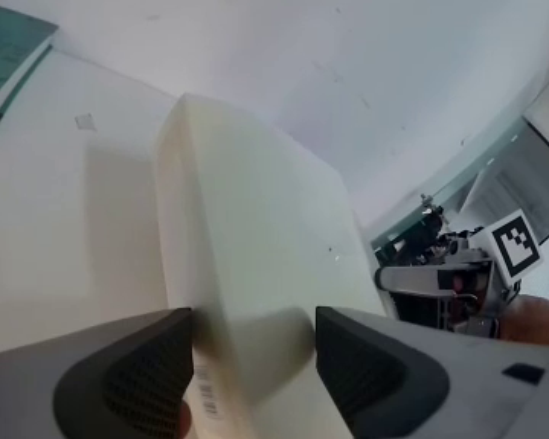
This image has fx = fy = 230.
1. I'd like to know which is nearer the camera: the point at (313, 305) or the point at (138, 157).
point at (313, 305)
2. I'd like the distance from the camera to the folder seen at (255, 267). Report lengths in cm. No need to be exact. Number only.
10
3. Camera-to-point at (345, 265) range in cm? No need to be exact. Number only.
14
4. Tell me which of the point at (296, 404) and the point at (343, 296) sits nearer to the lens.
point at (296, 404)
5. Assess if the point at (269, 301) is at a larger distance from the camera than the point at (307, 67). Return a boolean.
false
